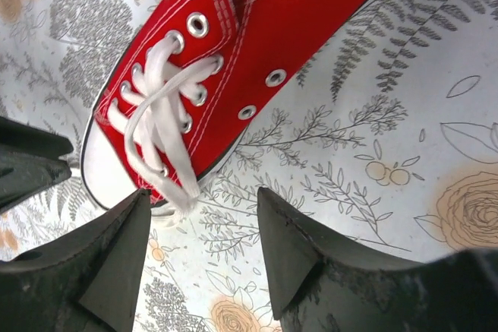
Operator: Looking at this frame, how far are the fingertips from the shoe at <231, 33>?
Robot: 0.069 meters
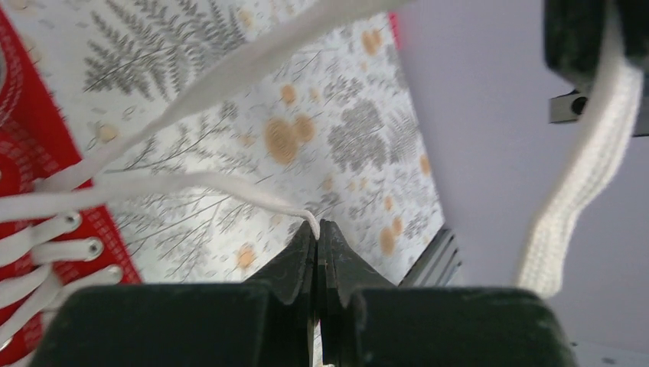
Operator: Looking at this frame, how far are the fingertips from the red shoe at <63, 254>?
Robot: 0.109 meters
